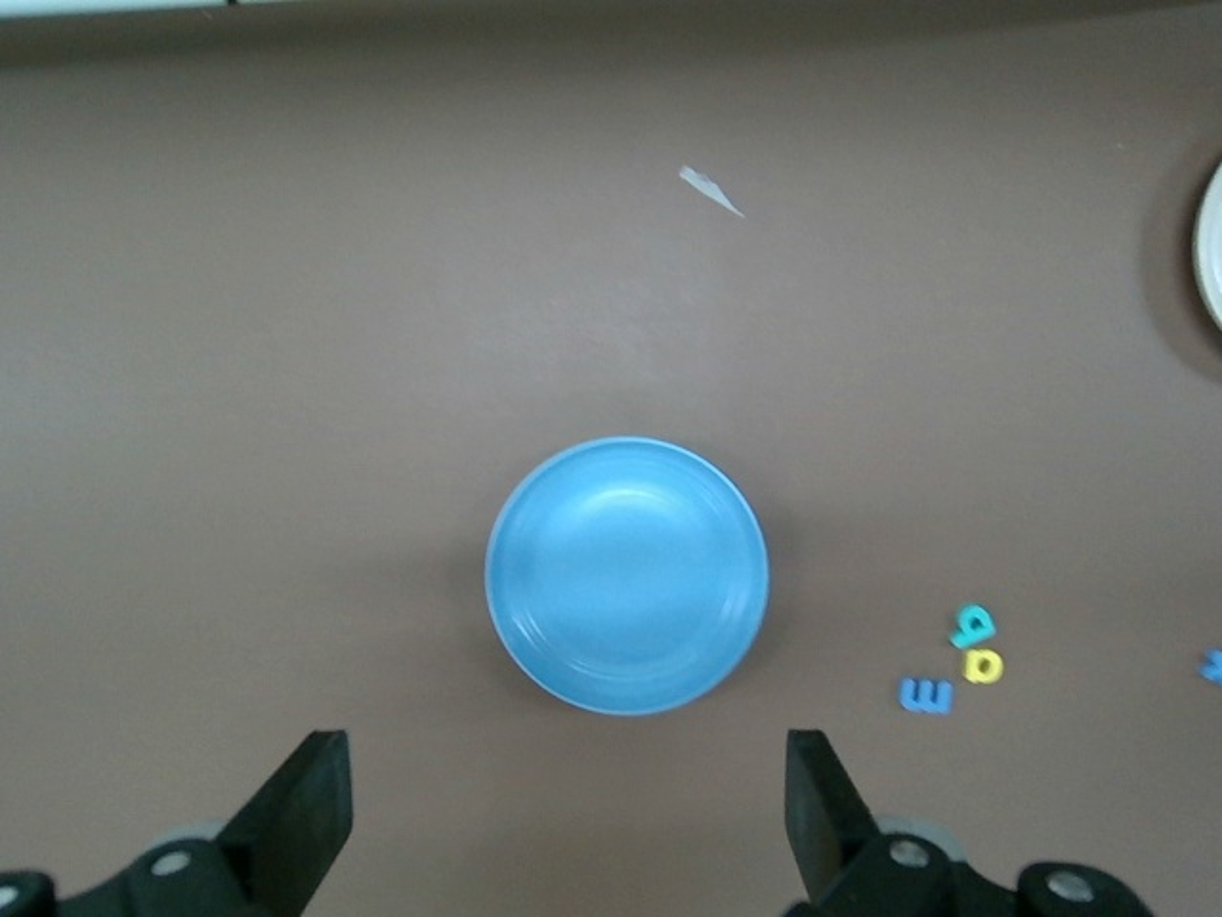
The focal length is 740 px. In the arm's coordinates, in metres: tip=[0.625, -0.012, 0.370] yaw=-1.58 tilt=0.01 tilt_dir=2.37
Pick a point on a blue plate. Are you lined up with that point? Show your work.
Blue plate: at (627, 574)
Spot straight below the gripper: (607, 503)
Gap right in the picture ≈ 0.013 m
Gap up in the picture ≈ -0.052 m
Picture right, in the arm's axes = (cos(yaw), sin(yaw)) = (cos(-1.58), sin(-1.58)) = (-0.009, -1.000)
Picture up, in the arm's axes = (-sin(yaw), cos(yaw)) = (1.000, -0.009)
Move = gap right · picture right + gap up · picture up = 0.013 · (-0.009, -1.000) + (-0.052) · (1.000, -0.009) = (-0.052, -0.013) m
New position = tip + move = (0.625, -0.012) + (-0.052, -0.013) = (0.573, -0.025) m
Length of the move = √((-0.052)² + (-0.013)²) = 0.054 m
Lined up (within 0.02 m)? 0.054 ≥ 0.02, so no
